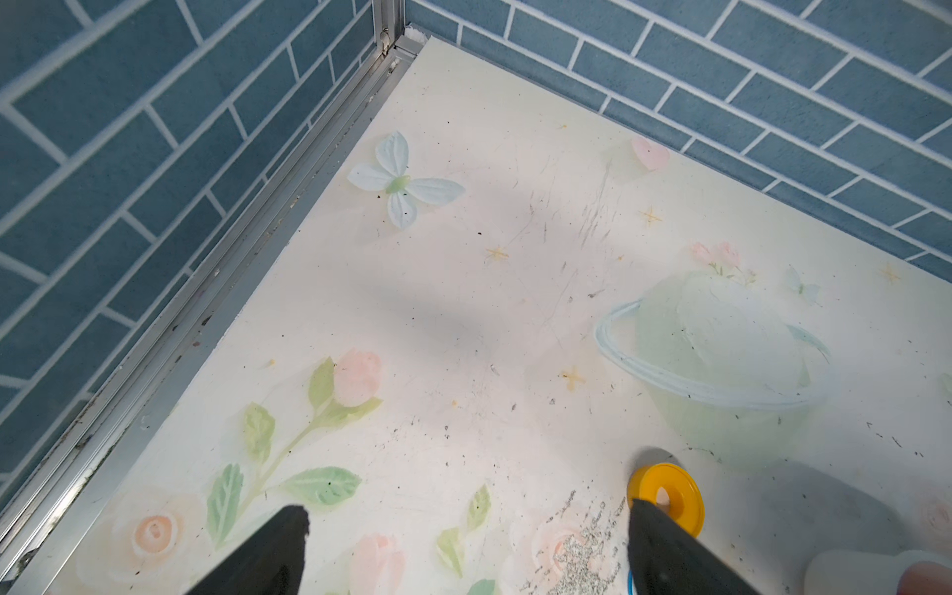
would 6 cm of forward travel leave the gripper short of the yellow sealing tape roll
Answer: yep
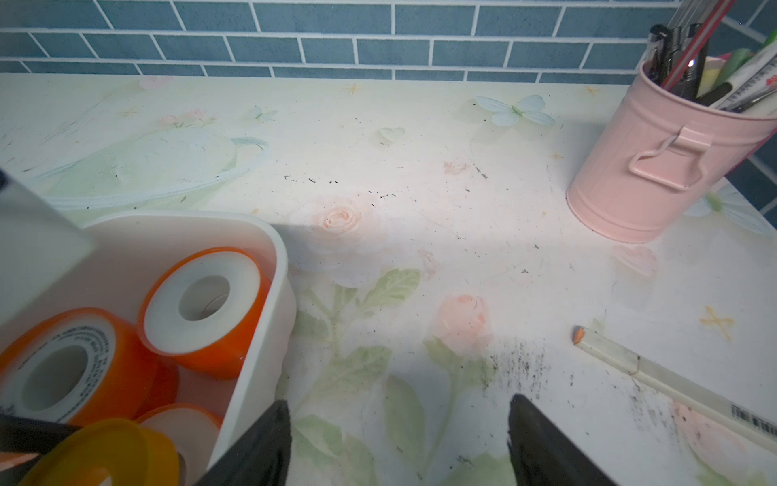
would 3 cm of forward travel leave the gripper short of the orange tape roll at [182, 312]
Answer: yep
